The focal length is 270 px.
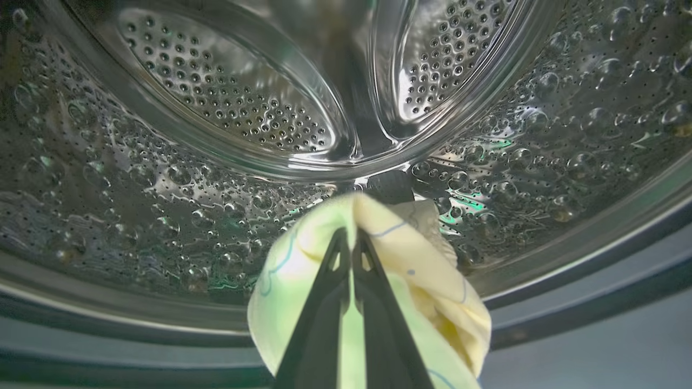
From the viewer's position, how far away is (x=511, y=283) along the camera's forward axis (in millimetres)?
160

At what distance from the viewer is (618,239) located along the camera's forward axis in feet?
0.394

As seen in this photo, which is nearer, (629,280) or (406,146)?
(629,280)

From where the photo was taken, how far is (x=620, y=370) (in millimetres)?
110

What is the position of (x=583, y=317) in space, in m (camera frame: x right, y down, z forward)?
(0.120, 0.057, 0.128)

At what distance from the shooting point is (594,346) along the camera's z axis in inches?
4.75

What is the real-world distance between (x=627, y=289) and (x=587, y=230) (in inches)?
1.30

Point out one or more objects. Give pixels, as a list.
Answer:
- cream garment [411, 259]

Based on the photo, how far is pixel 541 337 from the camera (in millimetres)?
140

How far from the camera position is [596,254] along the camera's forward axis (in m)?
0.127

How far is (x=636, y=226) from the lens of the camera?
11.4 centimetres

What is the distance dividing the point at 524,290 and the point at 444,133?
8.75 inches

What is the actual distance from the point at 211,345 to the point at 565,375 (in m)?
0.203

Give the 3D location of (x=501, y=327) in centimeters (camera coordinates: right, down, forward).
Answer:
(9.3, 7.3, 15.5)

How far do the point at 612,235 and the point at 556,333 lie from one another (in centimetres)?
5.8

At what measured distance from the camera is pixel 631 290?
114mm
